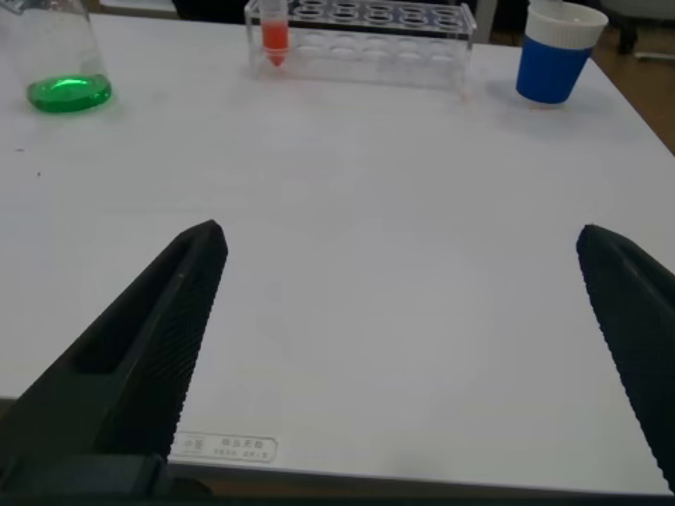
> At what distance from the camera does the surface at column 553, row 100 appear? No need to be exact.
49 centimeters
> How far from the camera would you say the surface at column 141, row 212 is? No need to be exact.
34 centimeters
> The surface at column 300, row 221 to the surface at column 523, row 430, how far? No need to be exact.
20 centimeters
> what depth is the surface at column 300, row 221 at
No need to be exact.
34 centimeters
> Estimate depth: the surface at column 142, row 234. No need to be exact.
33 centimeters
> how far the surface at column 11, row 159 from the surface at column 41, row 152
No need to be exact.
2 centimeters
